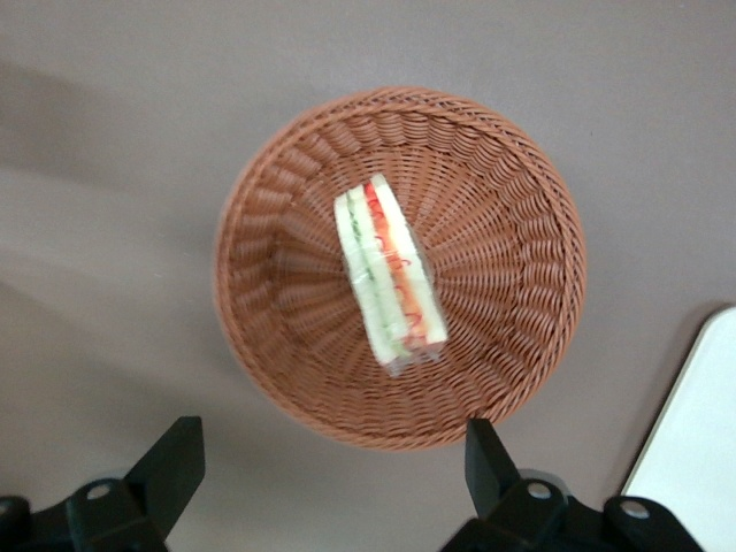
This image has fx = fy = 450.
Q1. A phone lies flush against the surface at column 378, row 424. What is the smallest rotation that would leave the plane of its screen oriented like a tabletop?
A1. Around 54°

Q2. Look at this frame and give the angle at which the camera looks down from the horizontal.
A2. Around 78°

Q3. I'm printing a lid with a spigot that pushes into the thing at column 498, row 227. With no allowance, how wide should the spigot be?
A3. Around 10.7 inches

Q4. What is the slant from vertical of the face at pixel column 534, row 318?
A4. Around 27°

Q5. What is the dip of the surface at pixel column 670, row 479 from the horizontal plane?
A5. Around 0°

